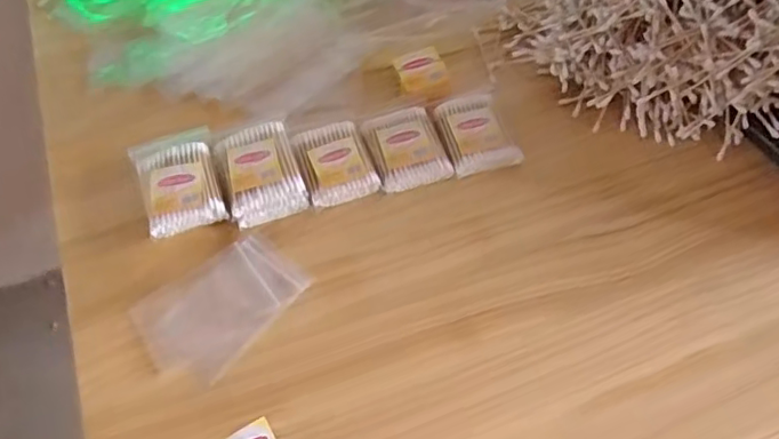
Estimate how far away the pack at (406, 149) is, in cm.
56.1
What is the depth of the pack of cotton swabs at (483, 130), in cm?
56.3
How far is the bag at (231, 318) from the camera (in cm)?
49.6
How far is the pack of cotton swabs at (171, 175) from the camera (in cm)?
53.5
